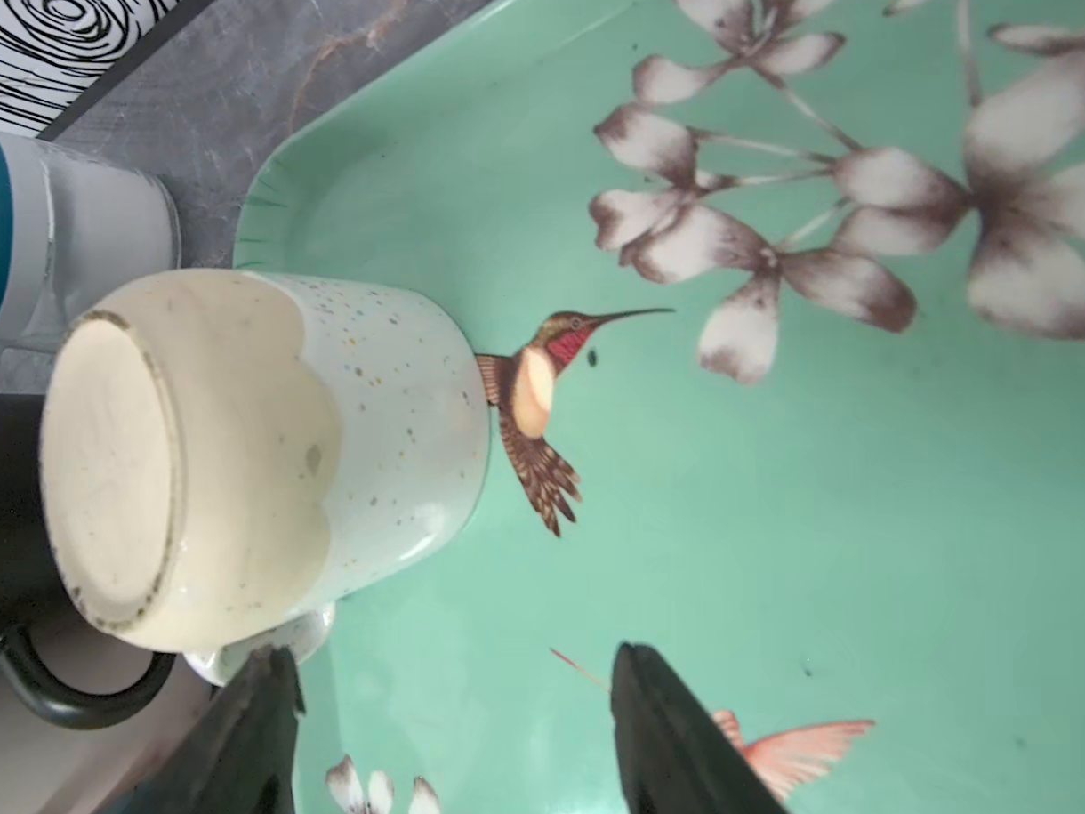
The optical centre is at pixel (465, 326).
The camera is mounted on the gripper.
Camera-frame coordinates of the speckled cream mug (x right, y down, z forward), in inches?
-1.5, 0.7, 4.8

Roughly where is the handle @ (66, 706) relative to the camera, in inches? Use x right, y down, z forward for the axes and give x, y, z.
-4.7, 4.2, 7.3

